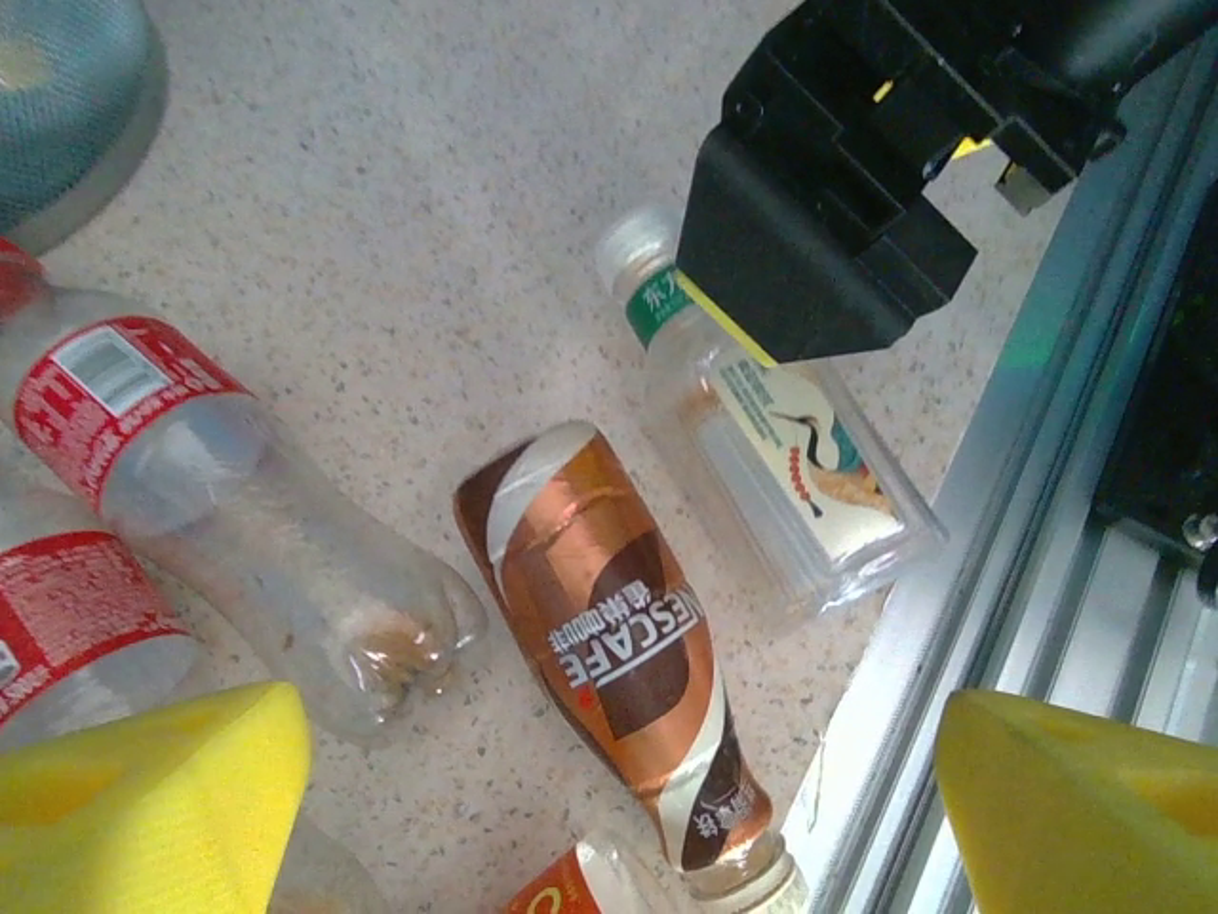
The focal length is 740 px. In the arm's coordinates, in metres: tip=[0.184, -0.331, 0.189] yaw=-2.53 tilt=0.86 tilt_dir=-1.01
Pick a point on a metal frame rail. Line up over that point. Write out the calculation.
Metal frame rail: pixel (1026, 553)
Spot straight below the gripper: (597, 747)
Gap right in the picture ~ 0.168 m
Gap up in the picture ~ 0.072 m
Picture right, in the arm's axes = (cos(yaw), sin(yaw)) = (cos(-2.53), sin(-2.53)) = (-0.819, -0.574)
Picture up, in the arm's axes = (-sin(yaw), cos(yaw)) = (0.574, -0.819)
Move = gap right * picture right + gap up * picture up = 0.168 * (-0.819, -0.574) + 0.072 * (0.574, -0.819) = (-0.096, -0.155) m
Target = tip + move = (0.184, -0.331) + (-0.096, -0.155) = (0.088, -0.486) m
Distance to move = sqrt((-0.096)**2 + (-0.155)**2) = 0.182 m
Already lined up (within 0.02 m)? 0.182 >= 0.02, so no
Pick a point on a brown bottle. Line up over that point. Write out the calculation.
Brown bottle: pixel (609, 667)
Spot straight below the gripper: (597, 747)
Gap right in the picture ~ 0.003 m
Gap up in the picture ~ 0.021 m
Picture right, in the arm's axes = (cos(yaw), sin(yaw)) = (cos(-2.53), sin(-2.53)) = (-0.819, -0.574)
Picture up, in the arm's axes = (-sin(yaw), cos(yaw)) = (0.574, -0.819)
Move = gap right * picture right + gap up * picture up = 0.003 * (-0.819, -0.574) + 0.021 * (0.574, -0.819) = (0.010, -0.019) m
Target = tip + move = (0.184, -0.331) + (0.010, -0.019) = (0.194, -0.350) m
Distance to move = sqrt(0.010**2 + (-0.019)**2) = 0.021 m
Already lined up (within 0.02 m)? 0.021 >= 0.02, so no
